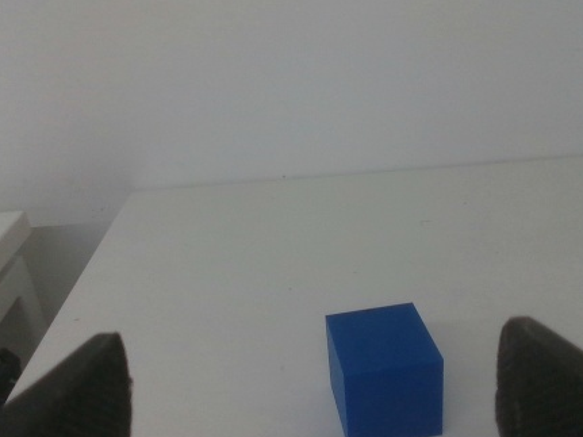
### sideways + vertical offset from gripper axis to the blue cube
Right 3.8 centimetres; down 10.8 centimetres

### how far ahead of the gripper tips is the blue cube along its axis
Approximately 14.2 centimetres

